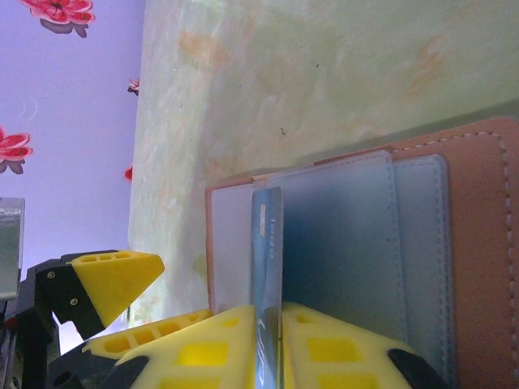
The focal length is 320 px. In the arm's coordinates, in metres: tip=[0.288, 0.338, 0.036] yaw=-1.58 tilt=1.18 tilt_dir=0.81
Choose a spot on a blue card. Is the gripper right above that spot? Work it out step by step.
Blue card: pixel (266, 259)
Going straight down, the gripper lands at: (269, 318)
Error right in the image ≈ -0.006 m
Error up in the image ≈ 0.018 m
Image right, in the arm's axes = (cos(yaw), sin(yaw)) = (cos(-1.58), sin(-1.58)) = (-0.009, -1.000)
Image up, in the arm's axes = (-sin(yaw), cos(yaw)) = (1.000, -0.009)
Move = error right × image right + error up × image up = -0.006 × (-0.009, -1.000) + 0.018 × (1.000, -0.009) = (0.018, 0.006) m
Goal = tip + move = (0.288, 0.338) + (0.018, 0.006) = (0.306, 0.344) m
Distance to move = √(0.018² + 0.006²) = 0.019 m
Lined up (within 0.02 m)? 0.019 < 0.02, so yes
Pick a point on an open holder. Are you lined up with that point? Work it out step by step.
Open holder: pixel (478, 259)
Going straight down, the gripper lands at: (269, 318)
Error right in the image ≈ 0.050 m
Error up in the image ≈ 0.014 m
Image right, in the arm's axes = (cos(yaw), sin(yaw)) = (cos(-1.58), sin(-1.58)) = (-0.009, -1.000)
Image up, in the arm's axes = (-sin(yaw), cos(yaw)) = (1.000, -0.009)
Move = error right × image right + error up × image up = 0.050 × (-0.009, -1.000) + 0.014 × (1.000, -0.009) = (0.014, -0.050) m
Goal = tip + move = (0.288, 0.338) + (0.014, -0.050) = (0.302, 0.288) m
Distance to move = √(0.014² + (-0.050)²) = 0.052 m
Lined up (within 0.02 m)? 0.052 ≥ 0.02, so no
